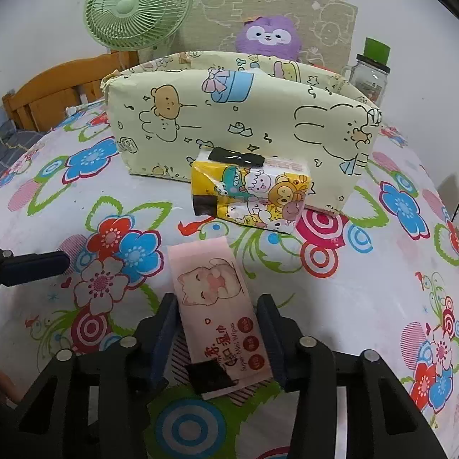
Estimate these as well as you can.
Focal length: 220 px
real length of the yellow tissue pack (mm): 72
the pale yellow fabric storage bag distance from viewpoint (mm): 115
